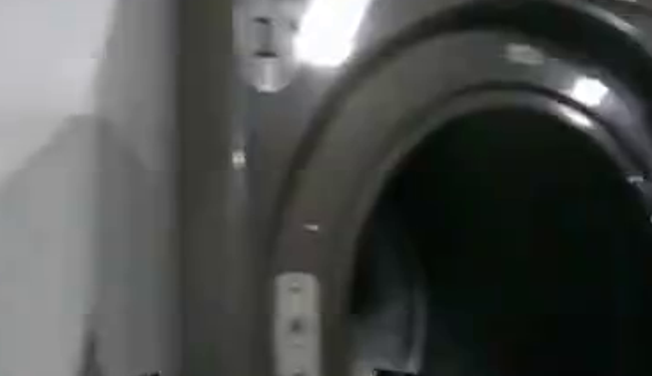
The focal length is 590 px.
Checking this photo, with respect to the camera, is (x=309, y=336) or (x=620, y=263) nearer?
(x=309, y=336)

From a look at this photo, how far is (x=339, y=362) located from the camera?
421mm

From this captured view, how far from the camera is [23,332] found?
960 millimetres

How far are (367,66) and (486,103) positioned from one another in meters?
0.13

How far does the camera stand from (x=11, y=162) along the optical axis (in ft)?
3.33

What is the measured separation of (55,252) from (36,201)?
0.334ft

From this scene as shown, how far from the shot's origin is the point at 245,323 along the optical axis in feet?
1.33

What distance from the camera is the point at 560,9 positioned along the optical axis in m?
0.59

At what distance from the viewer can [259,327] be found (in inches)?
15.98

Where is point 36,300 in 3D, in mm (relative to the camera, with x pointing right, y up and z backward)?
(-522, -201, -982)

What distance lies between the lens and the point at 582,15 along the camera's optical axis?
1.974 ft

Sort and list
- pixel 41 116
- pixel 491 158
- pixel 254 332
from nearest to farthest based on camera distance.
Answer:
1. pixel 254 332
2. pixel 491 158
3. pixel 41 116

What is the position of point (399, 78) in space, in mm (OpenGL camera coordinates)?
(57, 86, -498)

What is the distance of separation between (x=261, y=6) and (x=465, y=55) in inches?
7.31

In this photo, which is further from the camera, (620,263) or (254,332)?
(620,263)

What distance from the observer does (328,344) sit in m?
0.42

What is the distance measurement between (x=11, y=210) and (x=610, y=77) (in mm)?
933

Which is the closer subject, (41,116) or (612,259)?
(612,259)

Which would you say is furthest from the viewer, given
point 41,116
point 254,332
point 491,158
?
point 41,116

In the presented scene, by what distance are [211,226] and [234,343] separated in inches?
3.41

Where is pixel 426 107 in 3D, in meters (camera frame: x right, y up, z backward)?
(0.080, 0.065, -0.508)

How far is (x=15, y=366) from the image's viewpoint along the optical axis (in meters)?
0.94

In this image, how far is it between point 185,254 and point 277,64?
160 millimetres
